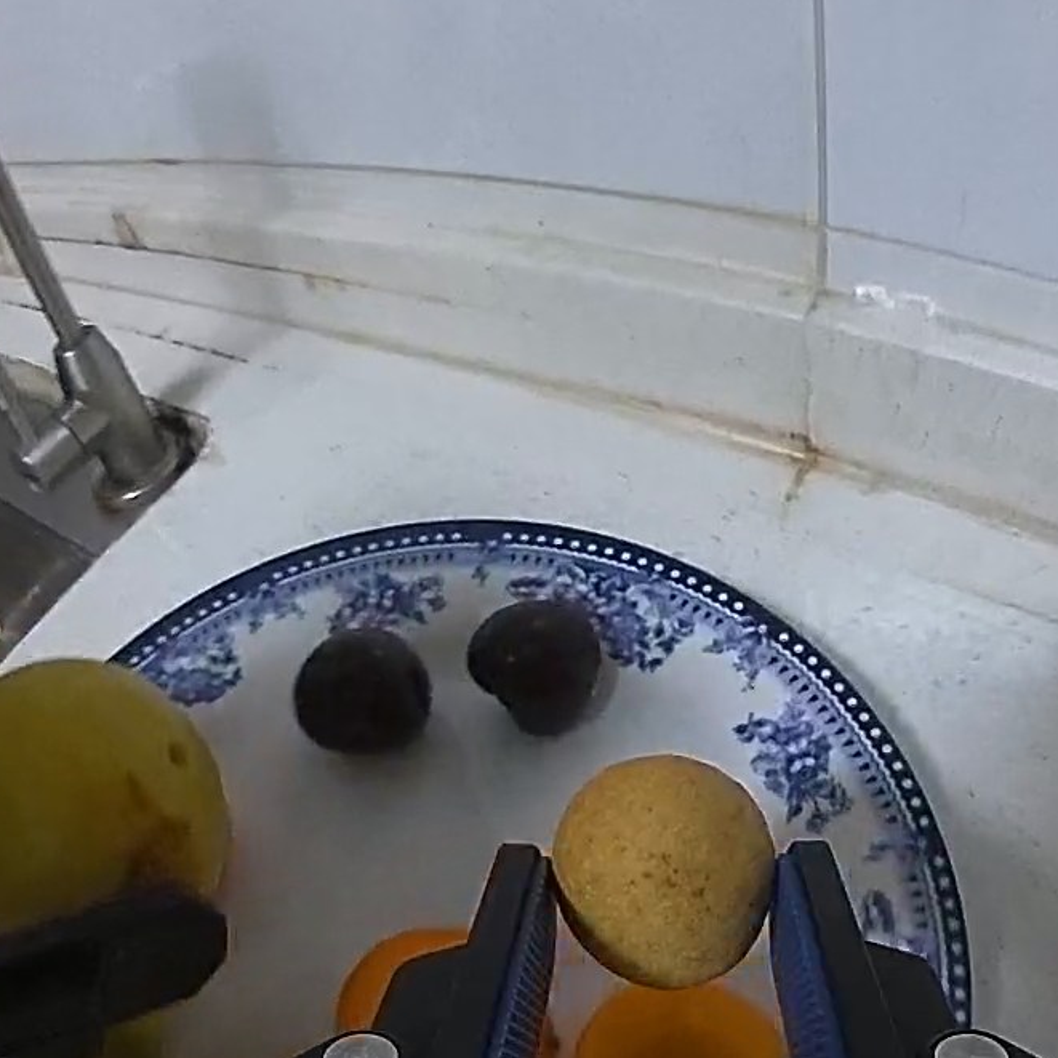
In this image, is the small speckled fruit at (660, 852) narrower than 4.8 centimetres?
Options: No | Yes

Yes

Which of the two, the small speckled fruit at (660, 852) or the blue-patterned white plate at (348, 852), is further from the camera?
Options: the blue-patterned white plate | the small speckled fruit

the blue-patterned white plate

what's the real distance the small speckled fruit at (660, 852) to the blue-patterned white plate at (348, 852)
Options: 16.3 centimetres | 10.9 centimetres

10.9 centimetres

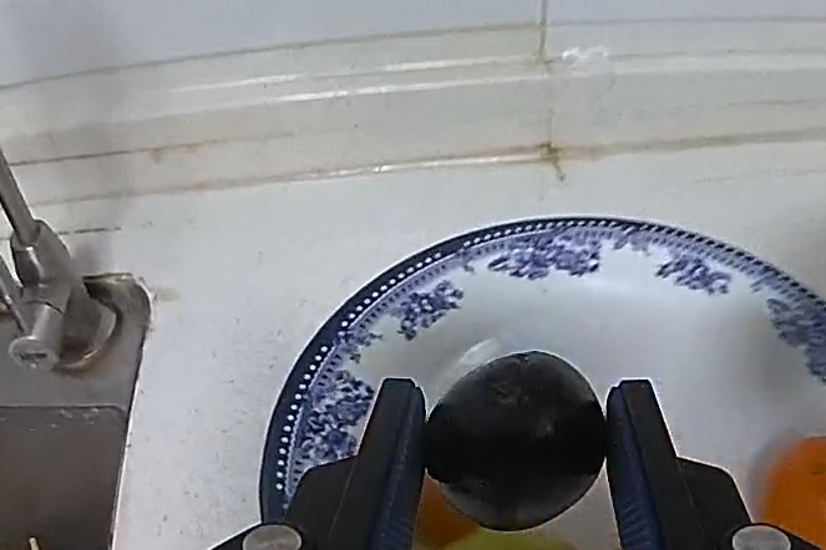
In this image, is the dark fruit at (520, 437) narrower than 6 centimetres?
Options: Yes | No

Yes

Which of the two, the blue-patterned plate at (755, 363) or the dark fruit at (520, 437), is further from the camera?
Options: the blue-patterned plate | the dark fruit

the blue-patterned plate

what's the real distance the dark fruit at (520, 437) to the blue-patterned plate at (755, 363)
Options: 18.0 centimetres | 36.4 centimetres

18.0 centimetres

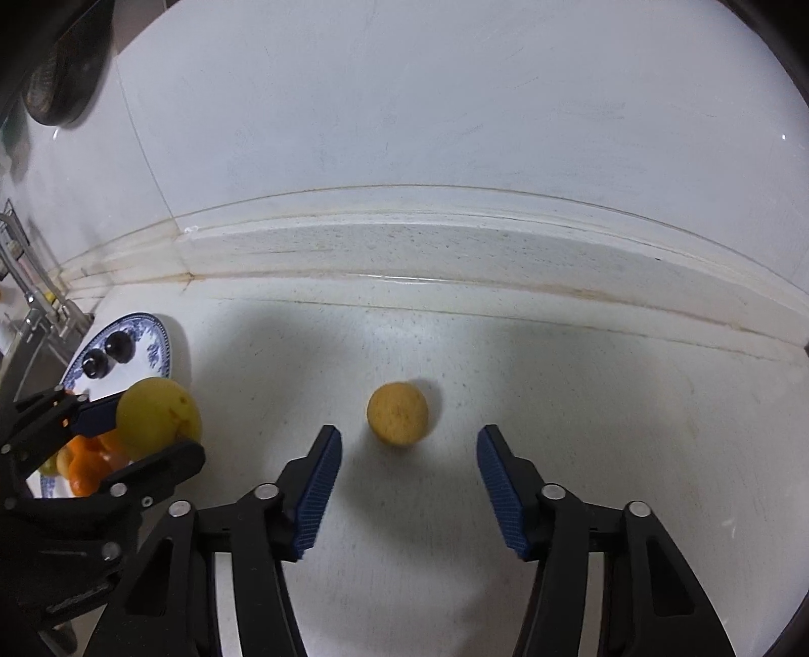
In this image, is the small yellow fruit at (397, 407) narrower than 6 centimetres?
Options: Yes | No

Yes

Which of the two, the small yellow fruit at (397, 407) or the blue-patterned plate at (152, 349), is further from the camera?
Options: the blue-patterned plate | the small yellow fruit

the blue-patterned plate

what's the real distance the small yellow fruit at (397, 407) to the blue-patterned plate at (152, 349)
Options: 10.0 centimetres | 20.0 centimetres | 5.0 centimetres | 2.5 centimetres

20.0 centimetres

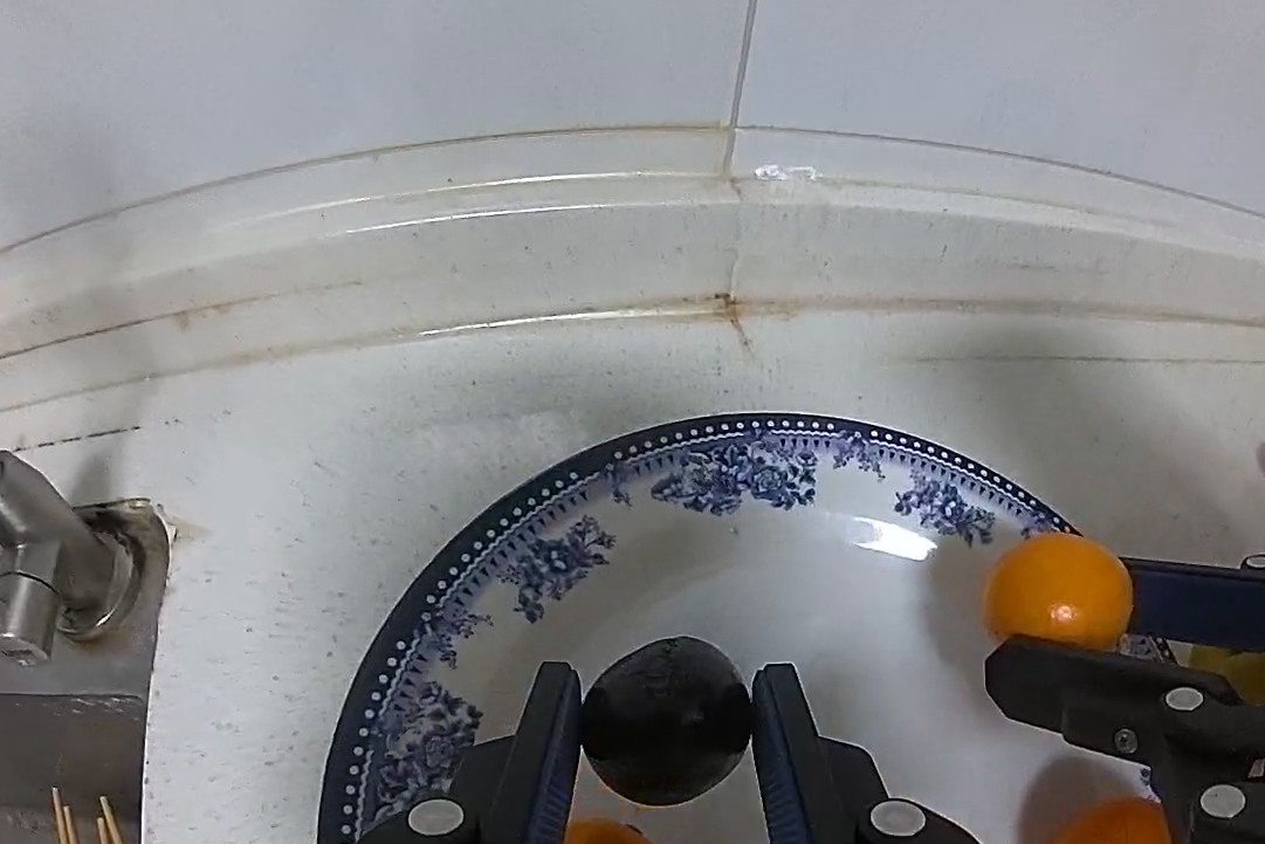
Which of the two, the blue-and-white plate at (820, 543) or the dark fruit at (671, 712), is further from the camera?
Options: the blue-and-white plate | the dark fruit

the blue-and-white plate

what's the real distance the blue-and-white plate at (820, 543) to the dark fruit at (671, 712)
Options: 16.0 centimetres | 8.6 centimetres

8.6 centimetres

